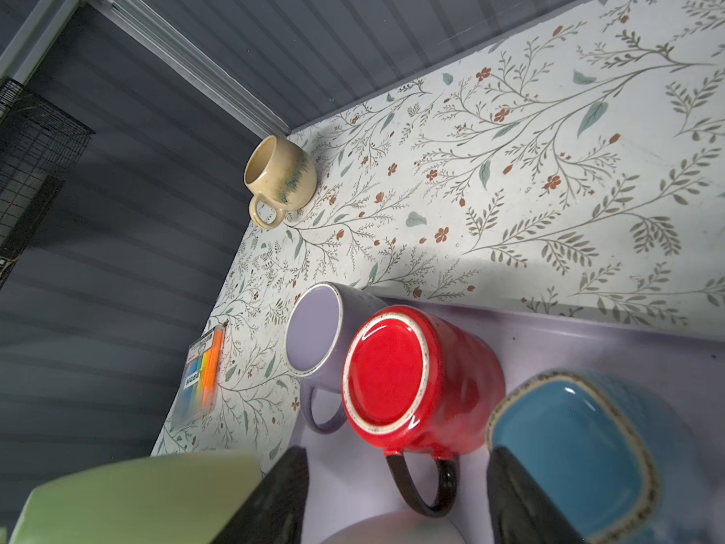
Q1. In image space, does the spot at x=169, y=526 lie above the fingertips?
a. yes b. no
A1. b

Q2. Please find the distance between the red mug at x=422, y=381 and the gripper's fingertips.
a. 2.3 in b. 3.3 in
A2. b

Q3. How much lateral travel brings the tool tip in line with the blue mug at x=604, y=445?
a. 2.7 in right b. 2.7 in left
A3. a

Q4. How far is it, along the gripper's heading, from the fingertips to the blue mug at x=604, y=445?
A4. 0.4 in

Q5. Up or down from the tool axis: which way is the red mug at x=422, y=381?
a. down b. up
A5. a

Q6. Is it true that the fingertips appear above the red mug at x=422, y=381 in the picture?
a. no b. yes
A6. a

